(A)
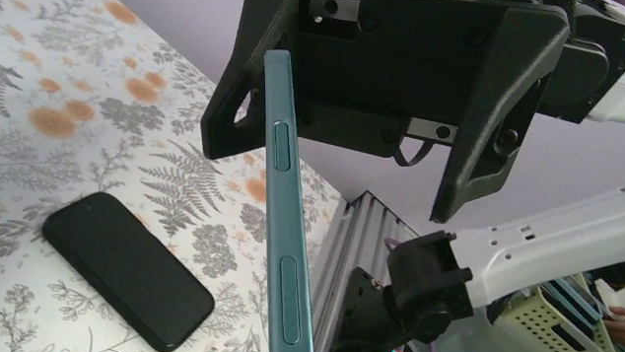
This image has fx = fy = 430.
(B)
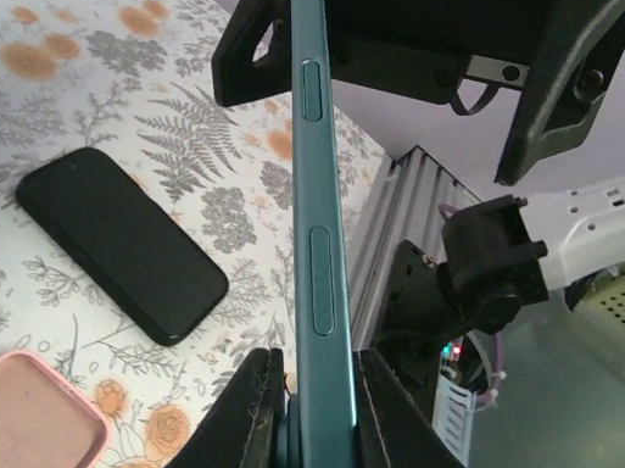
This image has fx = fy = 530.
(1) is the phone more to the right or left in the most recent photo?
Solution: left
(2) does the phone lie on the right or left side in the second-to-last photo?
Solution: left
